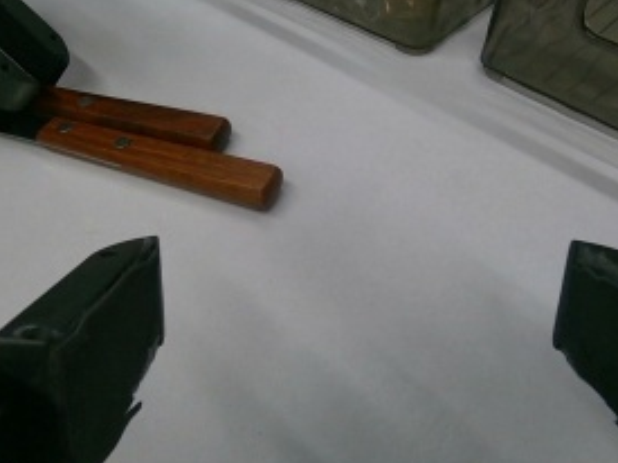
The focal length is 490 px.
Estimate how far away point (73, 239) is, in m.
0.166
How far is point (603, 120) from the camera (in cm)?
18.4
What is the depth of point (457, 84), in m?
0.208
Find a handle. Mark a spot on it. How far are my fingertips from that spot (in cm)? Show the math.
Where the fingertips would meet: pixel (348, 262), depth ~ 11.2 cm
Handle: pixel (239, 180), depth ~ 16.5 cm
Ahead = object depth - fingertip depth = 16.5 - 11.2 = 5.3 cm
Right of the fingertips ~ -3.3 cm
Down from the fingertips ~ -2.4 cm
Straight-line distance = sqrt(ahead**2 + right**2 + down**2) = sqrt(5.3**2 + (-3.3)**2 + (-2.4)**2) = 6.7 cm
